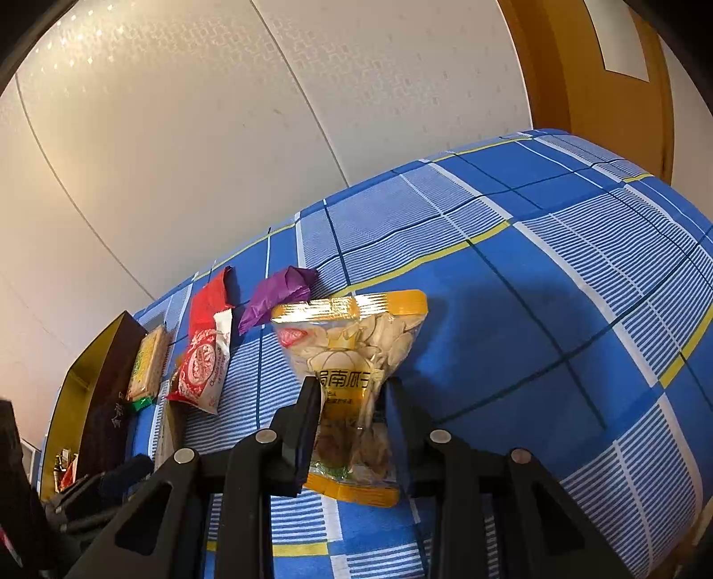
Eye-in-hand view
lens-to-spot at (555, 169) distance: 20.4 cm
the spot at (531, 258) z distance from camera: 15.2 cm
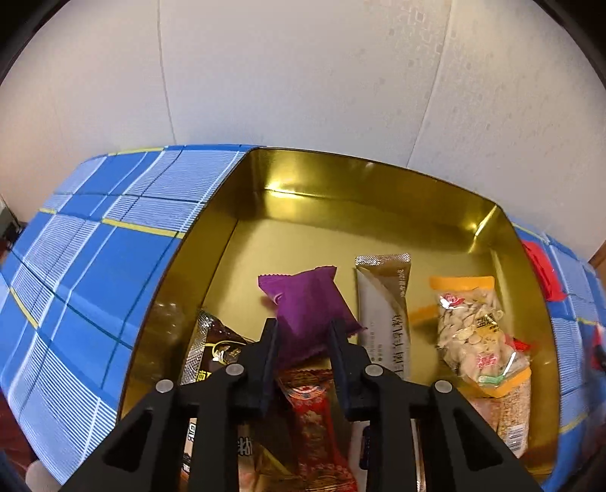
lens-to-spot at (348, 189) distance: 22.0 cm
the spot at (353, 182) z distance from camera: 21.3 cm
